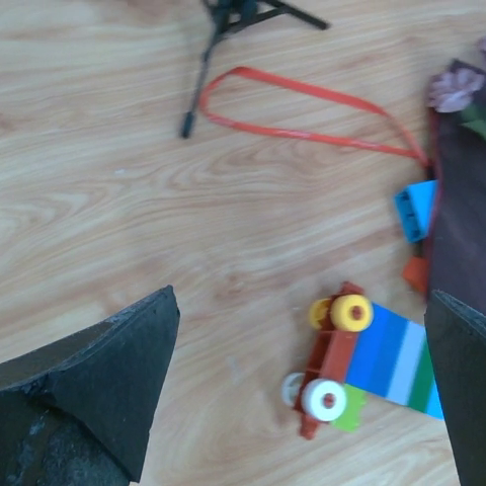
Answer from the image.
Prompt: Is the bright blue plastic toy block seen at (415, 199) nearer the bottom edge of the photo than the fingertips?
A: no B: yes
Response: A

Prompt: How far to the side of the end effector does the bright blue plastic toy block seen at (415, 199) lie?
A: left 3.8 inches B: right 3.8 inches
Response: B

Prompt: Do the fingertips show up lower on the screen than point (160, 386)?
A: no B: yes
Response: A

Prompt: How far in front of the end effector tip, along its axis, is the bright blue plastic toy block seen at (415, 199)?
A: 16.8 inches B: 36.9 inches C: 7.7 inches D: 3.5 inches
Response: C

